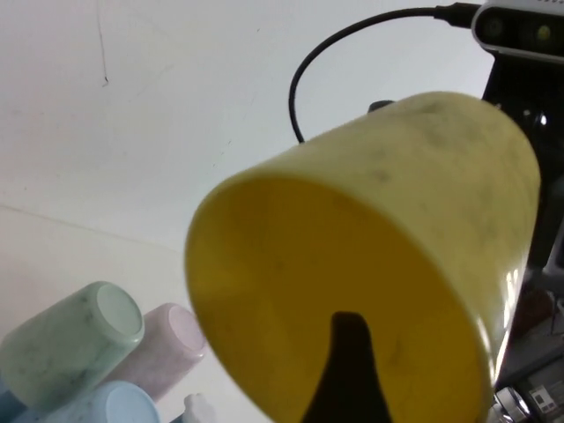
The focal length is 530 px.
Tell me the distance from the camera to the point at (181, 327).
It's about 18.2in away.
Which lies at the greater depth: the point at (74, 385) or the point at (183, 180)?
the point at (183, 180)
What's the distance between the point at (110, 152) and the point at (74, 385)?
Close to 11.7in.
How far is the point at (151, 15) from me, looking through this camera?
Approximately 19.7in.
